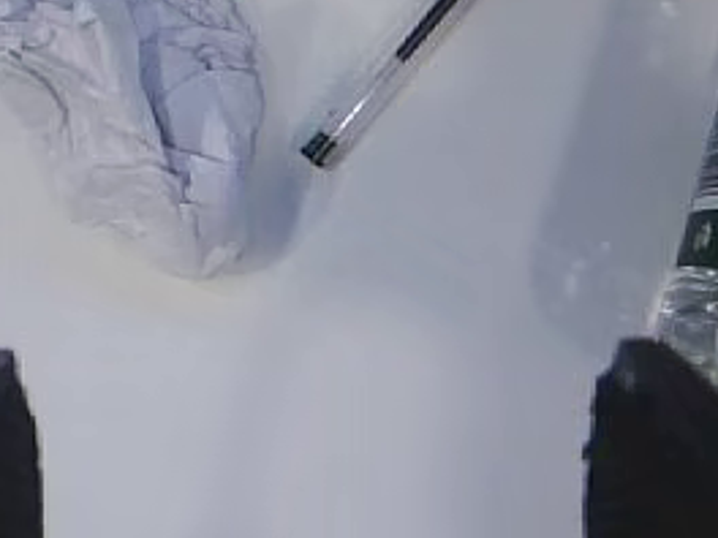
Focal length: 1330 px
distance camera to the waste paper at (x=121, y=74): 34 centimeters
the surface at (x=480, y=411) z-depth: 36 centimeters
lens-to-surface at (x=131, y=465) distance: 38 centimeters
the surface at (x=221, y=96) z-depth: 37 centimeters
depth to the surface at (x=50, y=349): 40 centimeters
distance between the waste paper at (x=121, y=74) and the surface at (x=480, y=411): 13 centimeters
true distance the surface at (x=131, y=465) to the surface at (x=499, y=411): 10 centimeters
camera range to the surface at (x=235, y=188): 37 centimeters
